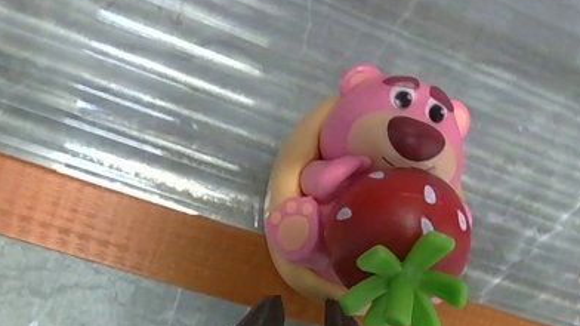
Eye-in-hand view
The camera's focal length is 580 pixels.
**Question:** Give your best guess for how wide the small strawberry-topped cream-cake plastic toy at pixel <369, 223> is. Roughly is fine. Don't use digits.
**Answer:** Fifty-three millimetres

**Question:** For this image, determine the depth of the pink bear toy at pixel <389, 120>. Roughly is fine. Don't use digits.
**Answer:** One hundred forty-six millimetres

